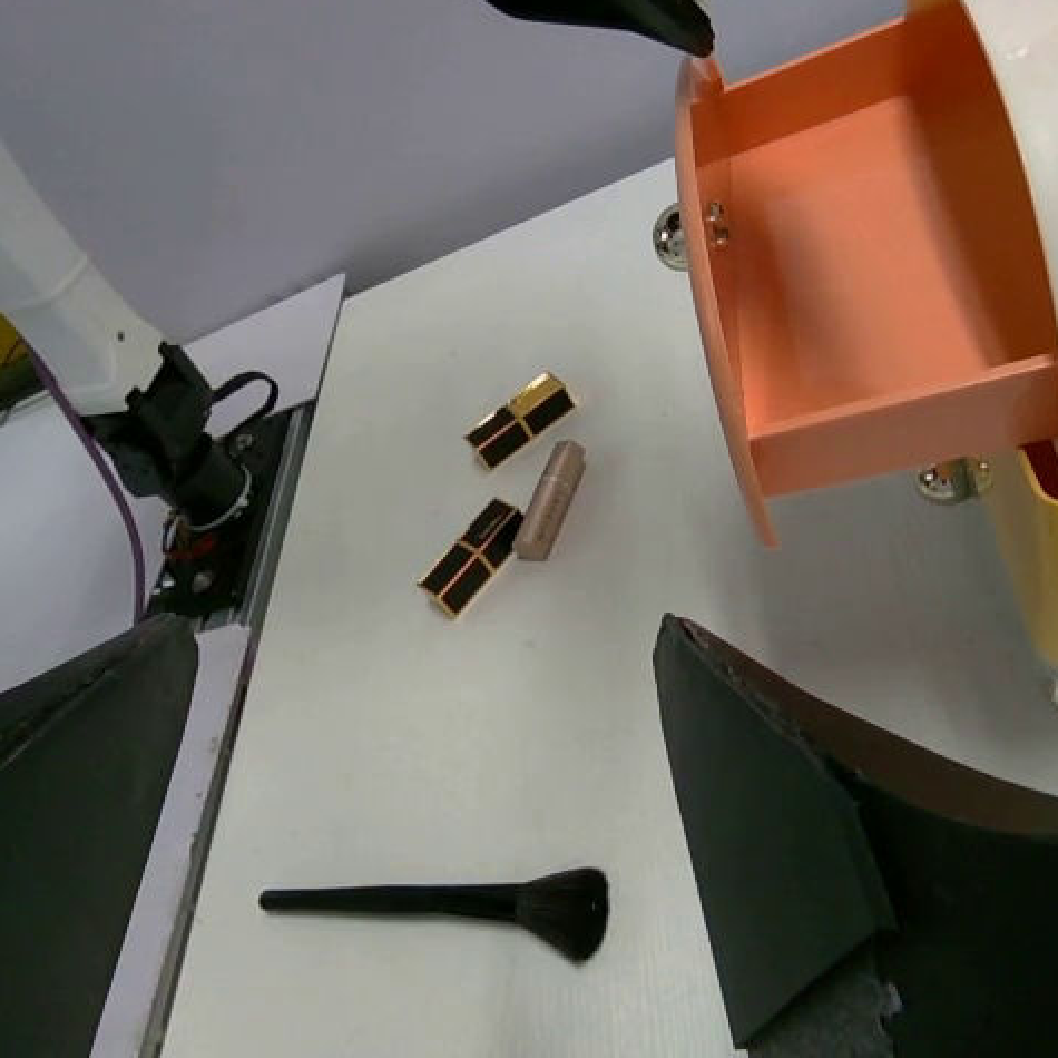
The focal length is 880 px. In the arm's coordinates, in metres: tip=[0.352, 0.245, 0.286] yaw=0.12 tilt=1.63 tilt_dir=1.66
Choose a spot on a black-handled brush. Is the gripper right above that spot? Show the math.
Black-handled brush: pixel (562, 907)
Spot straight below the gripper: (754, 1022)
Error right in the picture: about -0.071 m
Error up in the picture: about 0.052 m
Picture right, in the arm's axes = (cos(yaw), sin(yaw)) = (cos(0.12), sin(0.12)) = (0.993, 0.120)
Picture up, in the arm's axes = (-sin(yaw), cos(yaw)) = (-0.120, 0.993)
Move = error right * picture right + error up * picture up = -0.071 * (0.993, 0.120) + 0.052 * (-0.120, 0.993) = (-0.077, 0.043) m
Target = tip + move = (0.352, 0.245) + (-0.077, 0.043) = (0.275, 0.288) m
Distance to move = sqrt((-0.077)^2 + 0.043^2) = 0.088 m
Lined up (within 0.02 m)? 0.088 >= 0.02, so no
